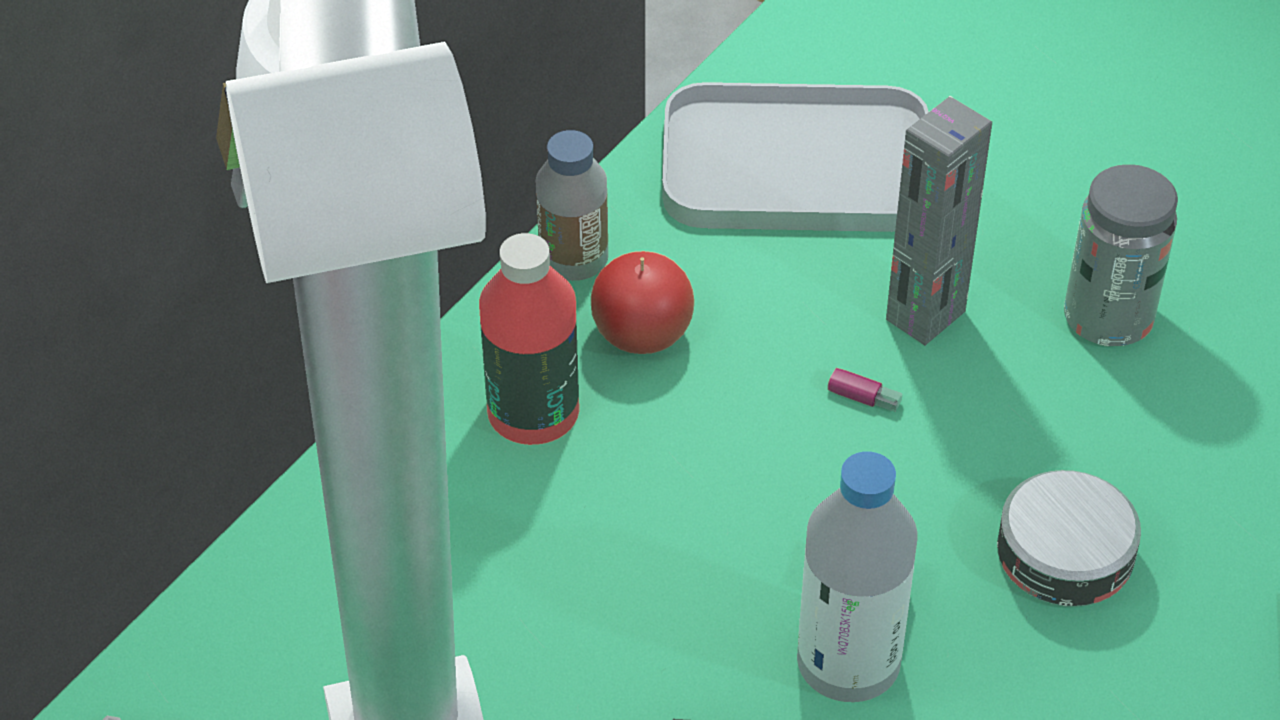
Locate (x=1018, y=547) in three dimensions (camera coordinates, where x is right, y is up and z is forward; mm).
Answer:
(230, -114, 1499)

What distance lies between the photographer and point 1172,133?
5.861ft

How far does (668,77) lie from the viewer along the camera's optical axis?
308.3cm

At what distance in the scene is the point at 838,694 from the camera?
1.462 meters

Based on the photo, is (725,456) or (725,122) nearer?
(725,456)

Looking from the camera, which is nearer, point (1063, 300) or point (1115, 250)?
point (1115, 250)

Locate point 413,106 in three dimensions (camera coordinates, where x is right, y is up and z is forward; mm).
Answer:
(-77, 86, 834)

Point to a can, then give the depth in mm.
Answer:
(1068, 538), 1502 mm

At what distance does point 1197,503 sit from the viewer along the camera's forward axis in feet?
5.130

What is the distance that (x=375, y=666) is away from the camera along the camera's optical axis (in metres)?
1.176

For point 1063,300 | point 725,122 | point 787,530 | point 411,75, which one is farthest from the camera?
point 725,122

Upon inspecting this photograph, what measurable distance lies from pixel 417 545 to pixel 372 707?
18.4 cm

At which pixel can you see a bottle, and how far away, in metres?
(529, 345), 1.524 metres

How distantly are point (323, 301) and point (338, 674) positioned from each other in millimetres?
622

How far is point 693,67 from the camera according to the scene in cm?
309.5

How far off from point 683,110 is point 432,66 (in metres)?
0.964

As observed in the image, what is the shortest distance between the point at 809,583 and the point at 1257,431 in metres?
0.370

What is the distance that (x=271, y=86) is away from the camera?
838 mm

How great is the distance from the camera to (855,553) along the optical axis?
4.487 ft
